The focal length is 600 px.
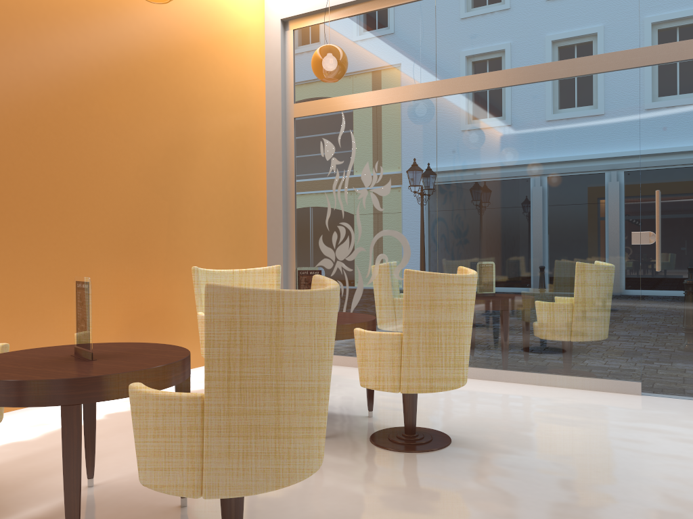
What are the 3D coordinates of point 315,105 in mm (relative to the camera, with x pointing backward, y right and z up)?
(-6003, -315, 1547)

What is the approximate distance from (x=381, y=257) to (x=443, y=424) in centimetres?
213

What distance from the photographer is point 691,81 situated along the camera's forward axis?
4.38 meters

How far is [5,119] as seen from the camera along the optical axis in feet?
12.7

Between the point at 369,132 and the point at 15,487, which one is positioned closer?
the point at 15,487

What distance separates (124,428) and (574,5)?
15.0ft

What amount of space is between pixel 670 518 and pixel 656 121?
3.10 m

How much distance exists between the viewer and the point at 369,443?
11.4 ft

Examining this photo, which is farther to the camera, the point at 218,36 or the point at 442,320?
the point at 218,36

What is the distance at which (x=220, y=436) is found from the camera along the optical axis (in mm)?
1817

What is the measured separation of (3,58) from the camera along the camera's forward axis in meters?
3.85

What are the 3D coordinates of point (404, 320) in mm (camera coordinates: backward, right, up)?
(-3160, 305, -322)

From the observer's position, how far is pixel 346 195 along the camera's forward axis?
5.85 metres

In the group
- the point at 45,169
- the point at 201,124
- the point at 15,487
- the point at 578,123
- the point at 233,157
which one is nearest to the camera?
the point at 15,487

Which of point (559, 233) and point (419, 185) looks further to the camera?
point (419, 185)

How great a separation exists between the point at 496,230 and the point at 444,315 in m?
2.14

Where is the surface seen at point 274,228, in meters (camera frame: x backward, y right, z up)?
(-6.17, -0.74, 0.32)

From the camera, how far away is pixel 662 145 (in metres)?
4.48

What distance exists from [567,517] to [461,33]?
4.12 meters

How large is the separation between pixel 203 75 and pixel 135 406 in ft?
13.6

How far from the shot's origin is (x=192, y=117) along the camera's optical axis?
17.4 feet

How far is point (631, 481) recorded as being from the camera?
286cm

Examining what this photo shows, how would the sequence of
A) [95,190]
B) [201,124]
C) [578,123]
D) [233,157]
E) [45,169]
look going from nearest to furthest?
[45,169] < [95,190] < [578,123] < [201,124] < [233,157]
